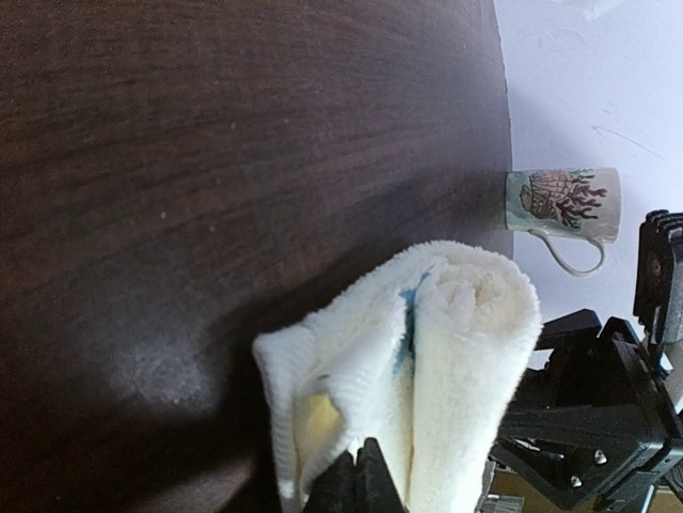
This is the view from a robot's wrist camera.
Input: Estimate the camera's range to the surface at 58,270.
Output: 39 mm
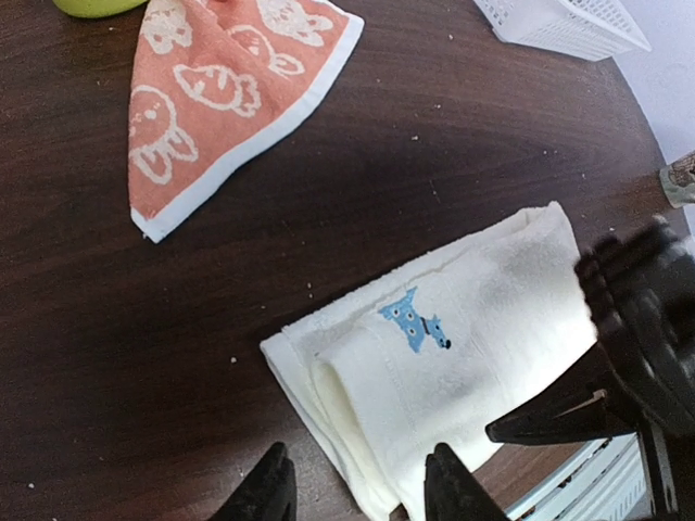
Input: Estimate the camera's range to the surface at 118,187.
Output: 173 mm
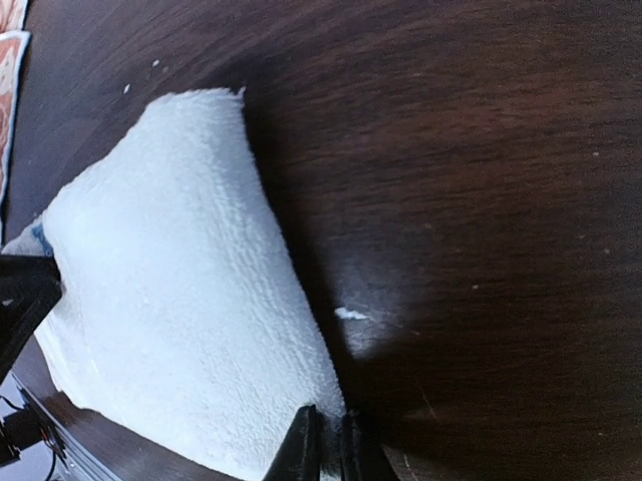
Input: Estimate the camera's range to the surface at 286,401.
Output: 94 mm
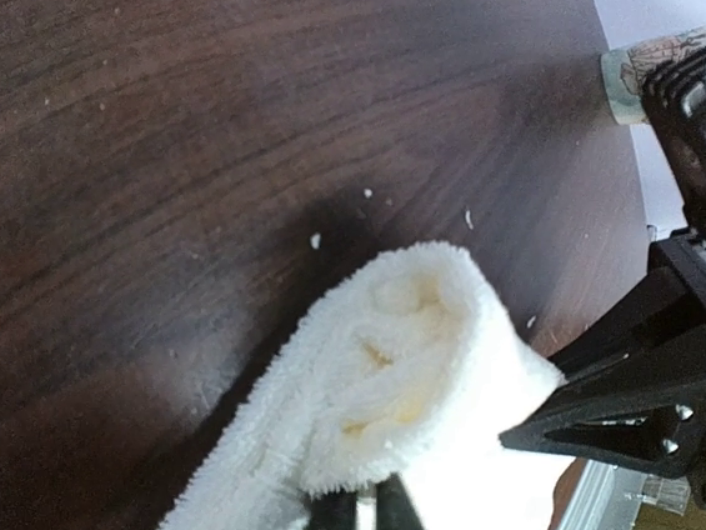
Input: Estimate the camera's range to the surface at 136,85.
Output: 68 mm
